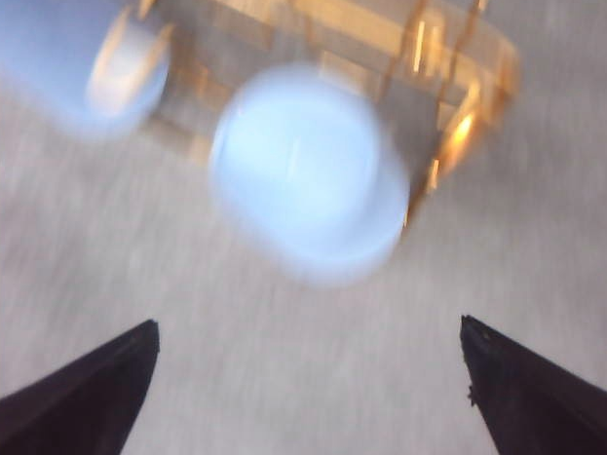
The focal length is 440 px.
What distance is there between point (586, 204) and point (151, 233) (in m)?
0.275

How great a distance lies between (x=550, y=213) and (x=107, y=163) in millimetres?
288

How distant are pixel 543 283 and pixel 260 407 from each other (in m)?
0.194

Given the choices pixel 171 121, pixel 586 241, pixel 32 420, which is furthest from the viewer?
pixel 171 121

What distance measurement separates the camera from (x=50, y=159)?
31.1cm

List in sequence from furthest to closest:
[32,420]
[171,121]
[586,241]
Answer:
[171,121], [586,241], [32,420]

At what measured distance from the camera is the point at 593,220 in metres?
0.262

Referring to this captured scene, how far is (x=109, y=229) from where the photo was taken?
304 millimetres

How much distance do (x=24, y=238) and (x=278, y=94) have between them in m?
0.251

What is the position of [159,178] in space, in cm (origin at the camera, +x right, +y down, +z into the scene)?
(-9.7, -3.3, 30.0)

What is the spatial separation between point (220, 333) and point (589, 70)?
0.925 feet

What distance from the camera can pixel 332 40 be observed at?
28.4 centimetres

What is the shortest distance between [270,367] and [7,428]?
22.6 cm

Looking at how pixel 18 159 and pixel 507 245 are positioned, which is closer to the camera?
pixel 507 245

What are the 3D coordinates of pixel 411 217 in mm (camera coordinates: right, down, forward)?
(68, -6, 277)

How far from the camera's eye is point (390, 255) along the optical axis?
0.911 ft

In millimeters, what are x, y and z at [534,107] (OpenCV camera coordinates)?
(140, -73, 267)

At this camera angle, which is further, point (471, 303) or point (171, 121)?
point (171, 121)

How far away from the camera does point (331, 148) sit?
0.146 m

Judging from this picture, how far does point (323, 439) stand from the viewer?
284 millimetres

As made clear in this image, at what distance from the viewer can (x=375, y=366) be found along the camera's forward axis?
279 mm

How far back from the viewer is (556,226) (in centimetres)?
26.5

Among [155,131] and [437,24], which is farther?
[155,131]
